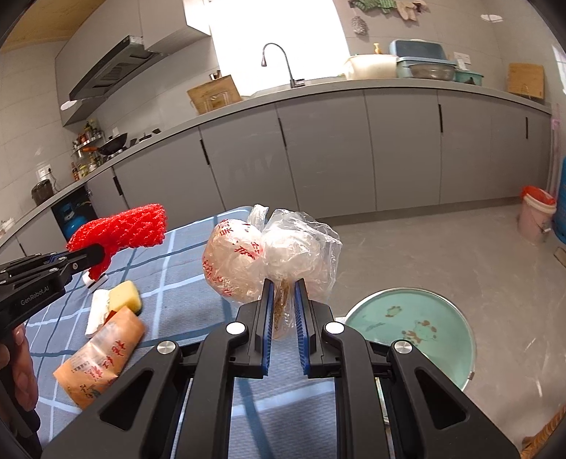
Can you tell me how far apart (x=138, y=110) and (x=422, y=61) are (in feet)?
7.226

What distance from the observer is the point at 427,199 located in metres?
1.071

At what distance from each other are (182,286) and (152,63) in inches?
79.33

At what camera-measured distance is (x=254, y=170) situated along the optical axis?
3.742 feet

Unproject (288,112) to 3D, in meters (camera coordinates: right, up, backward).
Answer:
(0.027, 0.553, -0.959)

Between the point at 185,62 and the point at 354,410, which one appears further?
the point at 185,62

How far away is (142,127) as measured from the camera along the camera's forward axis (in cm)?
160.4

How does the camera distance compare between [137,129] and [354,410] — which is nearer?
[354,410]

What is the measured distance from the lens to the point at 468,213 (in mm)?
1026

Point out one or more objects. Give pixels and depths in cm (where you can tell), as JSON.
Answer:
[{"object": "green basin", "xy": [415, 325], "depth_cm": 34.1}, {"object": "white tissue", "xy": [97, 311], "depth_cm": 25.3}, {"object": "yellow sponge", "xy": [125, 294], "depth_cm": 26.5}, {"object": "orange snack packet", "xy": [98, 362]}, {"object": "pink bucket", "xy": [537, 213]}]

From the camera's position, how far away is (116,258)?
426 millimetres

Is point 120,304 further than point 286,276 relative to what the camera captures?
Yes

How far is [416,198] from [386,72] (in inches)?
27.34

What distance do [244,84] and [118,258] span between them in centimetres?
147.1

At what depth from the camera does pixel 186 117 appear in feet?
5.040

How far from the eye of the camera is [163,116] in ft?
5.062

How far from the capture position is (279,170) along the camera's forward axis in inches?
44.19

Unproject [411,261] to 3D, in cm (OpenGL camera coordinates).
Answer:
(57.7, -14.3, -88.8)
